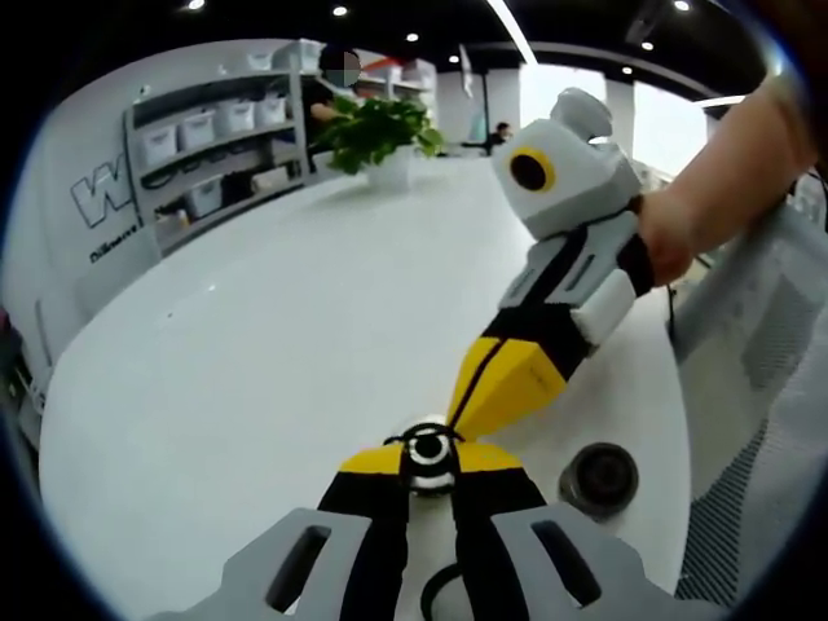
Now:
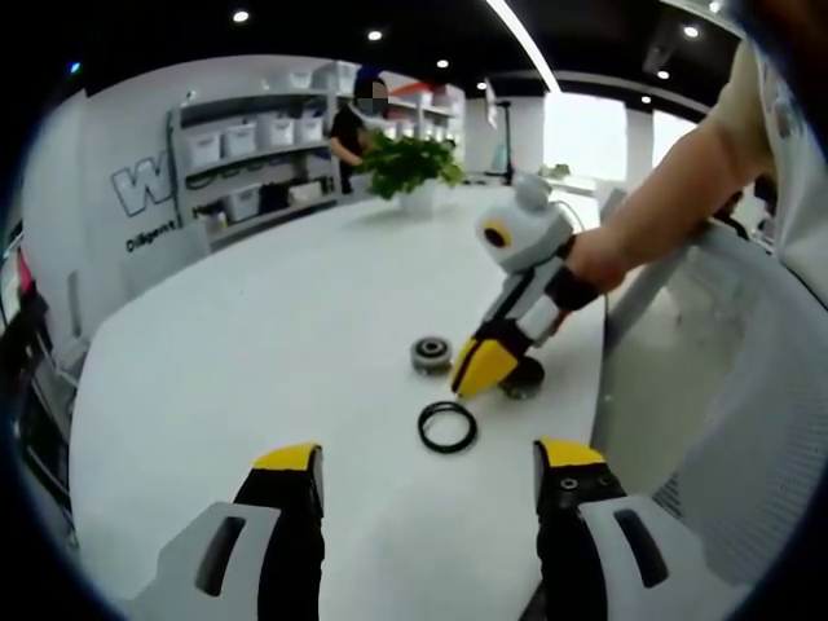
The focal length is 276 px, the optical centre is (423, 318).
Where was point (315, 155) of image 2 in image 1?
[279, 139]
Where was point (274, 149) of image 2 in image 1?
[234, 136]
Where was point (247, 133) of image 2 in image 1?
[205, 122]
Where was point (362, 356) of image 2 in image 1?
[307, 443]
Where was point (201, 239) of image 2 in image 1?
[154, 245]
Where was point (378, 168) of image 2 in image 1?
[341, 138]
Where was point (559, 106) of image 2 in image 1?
[535, 78]
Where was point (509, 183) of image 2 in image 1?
[489, 154]
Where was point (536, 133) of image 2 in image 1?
[511, 105]
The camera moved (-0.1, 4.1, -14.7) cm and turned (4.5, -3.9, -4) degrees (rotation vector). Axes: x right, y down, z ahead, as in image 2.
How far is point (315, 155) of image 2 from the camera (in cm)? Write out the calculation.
In image 1: (279, 139)
Lens distortion: too large to triangulate
Depth by eye ≈ 242.2 cm
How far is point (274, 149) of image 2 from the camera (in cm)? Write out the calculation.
In image 1: (234, 136)
Lens distortion: too large to triangulate
Depth by eye ≈ 162.1 cm
